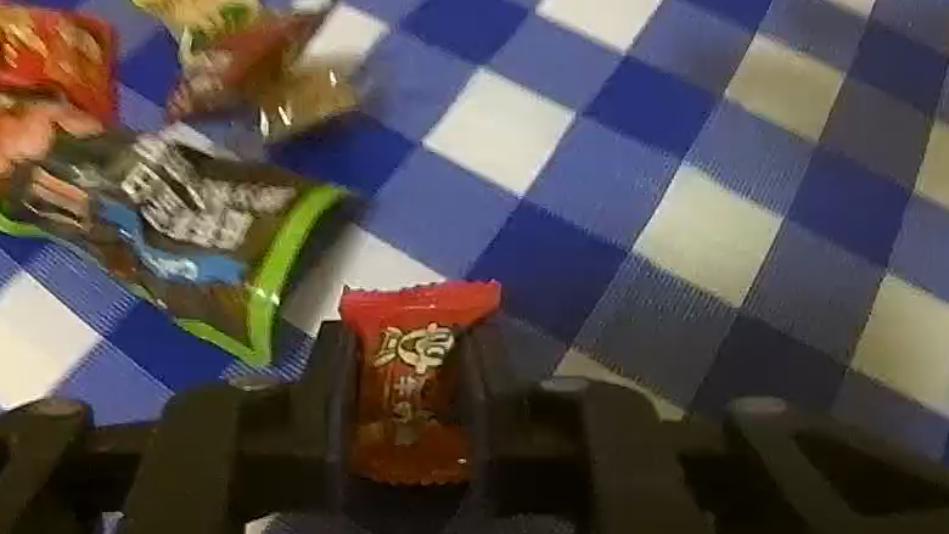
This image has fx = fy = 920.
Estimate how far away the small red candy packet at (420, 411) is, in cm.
15.5
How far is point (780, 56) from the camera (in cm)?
23.2
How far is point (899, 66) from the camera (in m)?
0.23
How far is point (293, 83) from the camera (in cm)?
20.8
